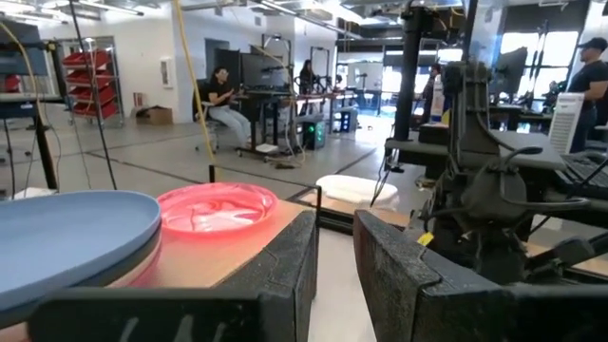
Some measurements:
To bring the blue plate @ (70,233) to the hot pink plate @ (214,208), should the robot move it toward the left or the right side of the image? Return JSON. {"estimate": "right"}
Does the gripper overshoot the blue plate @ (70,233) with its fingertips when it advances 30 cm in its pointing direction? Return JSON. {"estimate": true}
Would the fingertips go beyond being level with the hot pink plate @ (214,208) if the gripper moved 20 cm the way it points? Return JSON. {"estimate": false}
